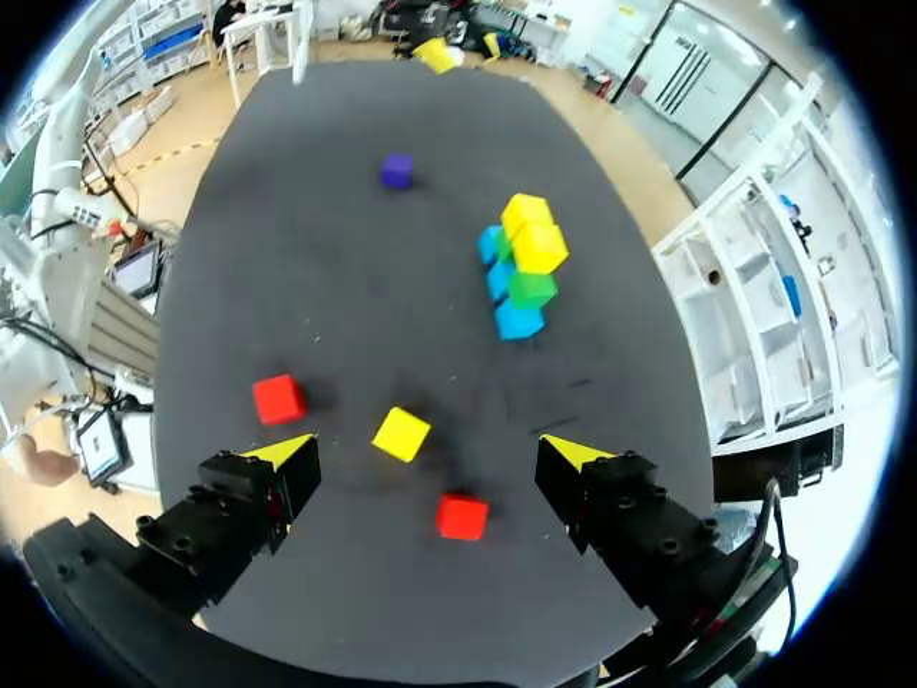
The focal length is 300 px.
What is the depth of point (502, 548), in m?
0.214
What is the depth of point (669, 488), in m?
0.265
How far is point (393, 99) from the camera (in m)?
0.405
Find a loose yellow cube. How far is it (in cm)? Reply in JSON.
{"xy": [401, 432], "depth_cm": 20.7}
